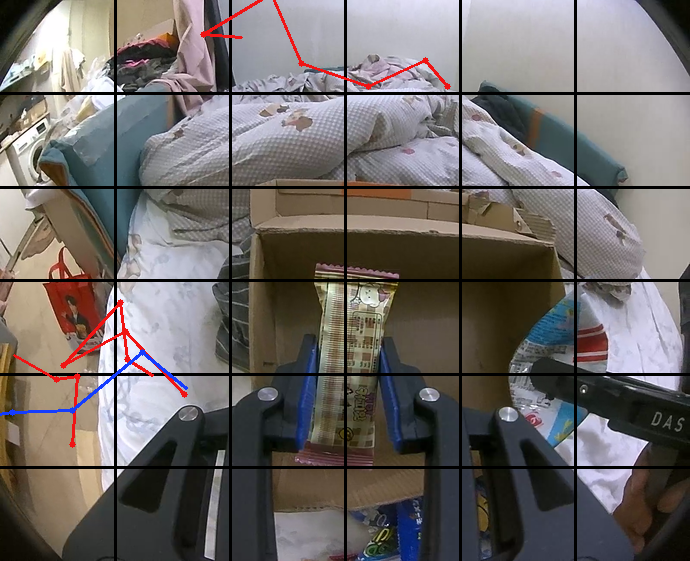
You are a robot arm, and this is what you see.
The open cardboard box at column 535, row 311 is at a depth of 239mm.
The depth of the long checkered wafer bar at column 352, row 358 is 112mm.
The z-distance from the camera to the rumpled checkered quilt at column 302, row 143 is 336mm.
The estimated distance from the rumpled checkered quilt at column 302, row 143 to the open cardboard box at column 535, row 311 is 366mm.
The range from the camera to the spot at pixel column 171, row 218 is 368mm.
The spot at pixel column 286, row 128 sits 333mm from the camera.
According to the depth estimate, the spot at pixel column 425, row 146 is 483mm from the camera.
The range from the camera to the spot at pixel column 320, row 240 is 182mm.
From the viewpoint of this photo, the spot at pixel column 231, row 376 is 248mm away.
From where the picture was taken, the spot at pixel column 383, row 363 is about 103mm away.
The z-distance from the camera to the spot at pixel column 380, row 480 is 153mm.
